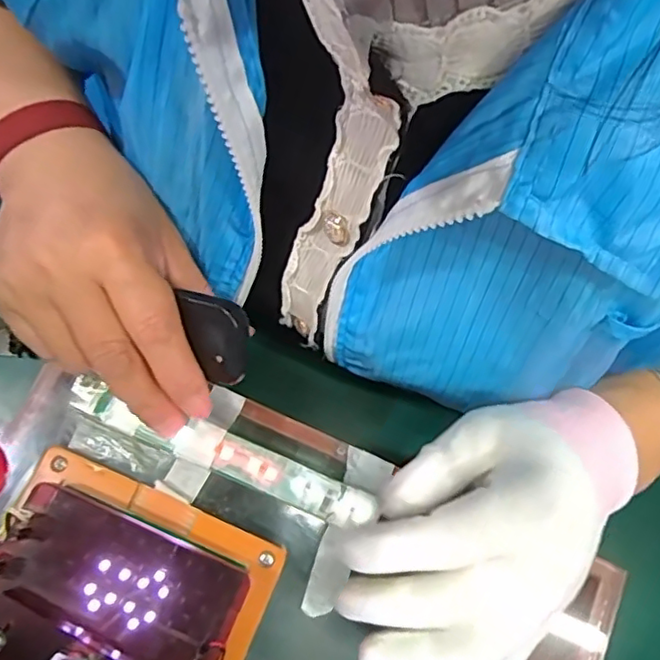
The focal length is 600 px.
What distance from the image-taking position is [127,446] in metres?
0.29

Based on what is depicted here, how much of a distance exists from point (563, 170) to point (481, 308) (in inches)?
3.21

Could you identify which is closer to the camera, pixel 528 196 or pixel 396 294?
pixel 528 196

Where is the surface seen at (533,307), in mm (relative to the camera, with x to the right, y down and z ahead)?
(81, -9, 238)

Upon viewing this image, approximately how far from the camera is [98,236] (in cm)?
23.5

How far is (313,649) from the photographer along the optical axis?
28.8 centimetres

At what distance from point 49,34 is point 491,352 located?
0.726 ft

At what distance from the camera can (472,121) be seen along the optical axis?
194mm

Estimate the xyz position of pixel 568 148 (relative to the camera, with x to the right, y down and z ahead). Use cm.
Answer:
(7.0, -5.3, 17.5)

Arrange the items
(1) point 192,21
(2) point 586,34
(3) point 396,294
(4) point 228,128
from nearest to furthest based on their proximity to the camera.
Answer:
(2) point 586,34
(1) point 192,21
(4) point 228,128
(3) point 396,294

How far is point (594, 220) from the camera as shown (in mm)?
190

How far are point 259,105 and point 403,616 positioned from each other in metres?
0.20

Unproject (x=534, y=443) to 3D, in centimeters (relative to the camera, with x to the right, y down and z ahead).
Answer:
(8.4, 4.7, 24.7)

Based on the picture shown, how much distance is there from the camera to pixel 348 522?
0.27 m

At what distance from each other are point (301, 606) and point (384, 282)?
0.517ft

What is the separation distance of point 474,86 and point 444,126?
1.6 centimetres

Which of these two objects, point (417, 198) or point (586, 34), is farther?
point (417, 198)

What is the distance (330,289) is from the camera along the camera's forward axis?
26.5 cm

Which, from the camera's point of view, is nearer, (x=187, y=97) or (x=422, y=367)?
(x=187, y=97)

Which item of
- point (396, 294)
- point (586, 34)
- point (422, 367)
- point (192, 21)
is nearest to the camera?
point (586, 34)

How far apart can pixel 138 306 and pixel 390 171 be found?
0.11m

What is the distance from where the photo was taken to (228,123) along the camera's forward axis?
215 mm

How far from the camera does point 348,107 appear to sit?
214 millimetres
